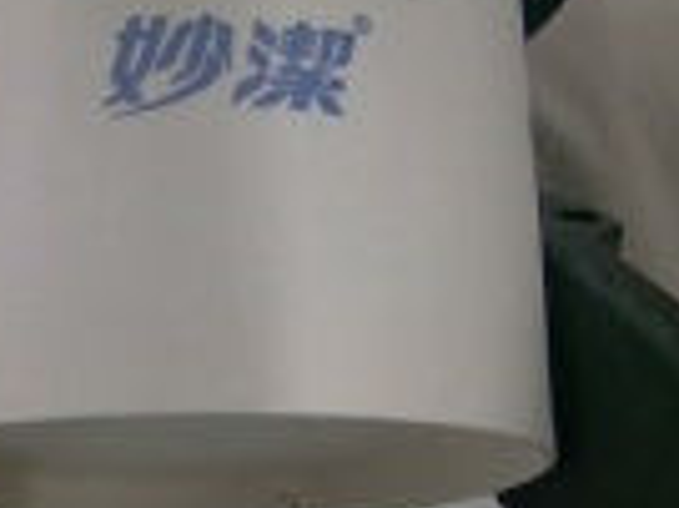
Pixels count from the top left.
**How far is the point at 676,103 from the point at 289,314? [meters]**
0.374 meters

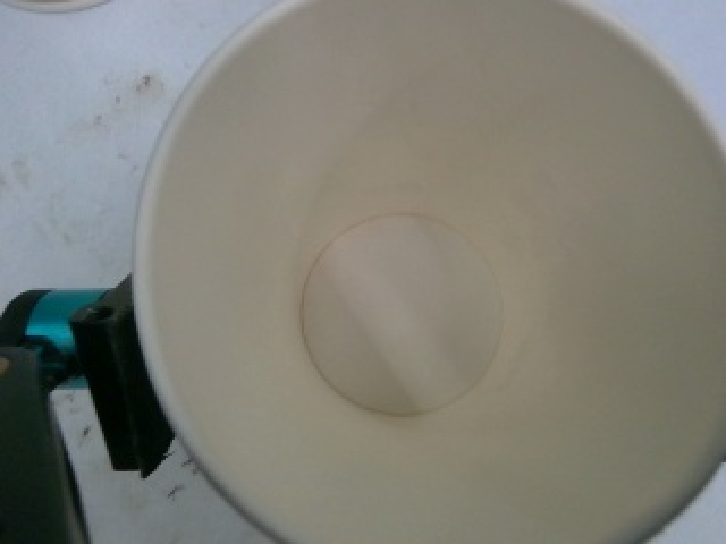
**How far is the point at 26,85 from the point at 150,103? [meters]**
0.037 meters

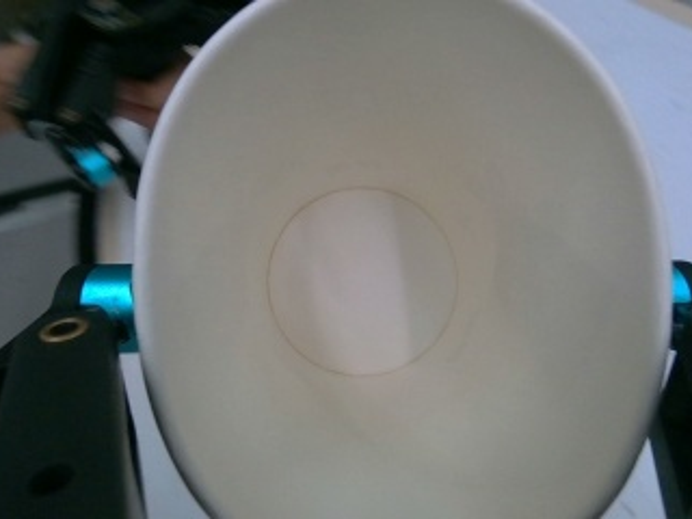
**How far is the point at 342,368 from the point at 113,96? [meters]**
0.182 meters

